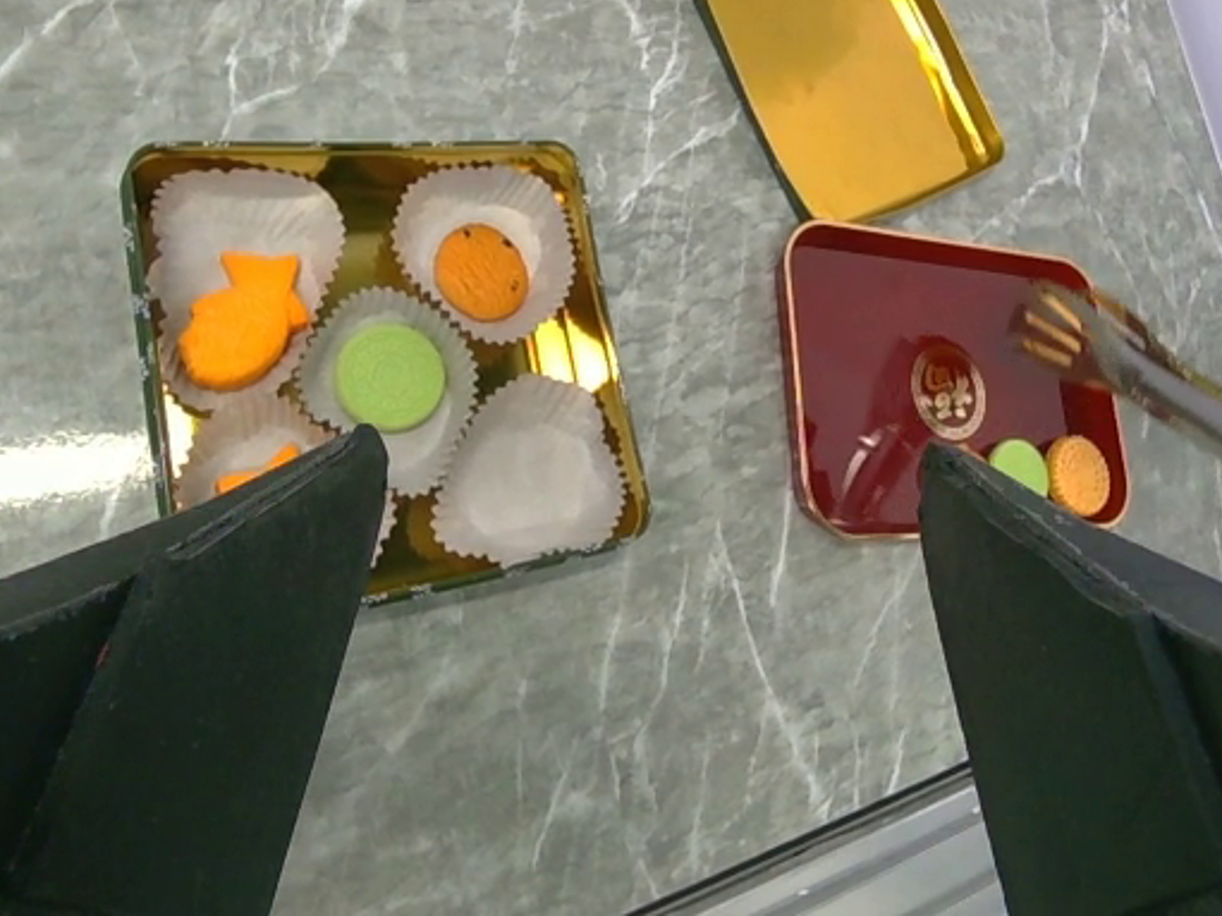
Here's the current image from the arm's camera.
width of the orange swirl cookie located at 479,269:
43 mm
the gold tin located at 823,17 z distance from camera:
563 mm
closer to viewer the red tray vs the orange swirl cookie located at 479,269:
the orange swirl cookie
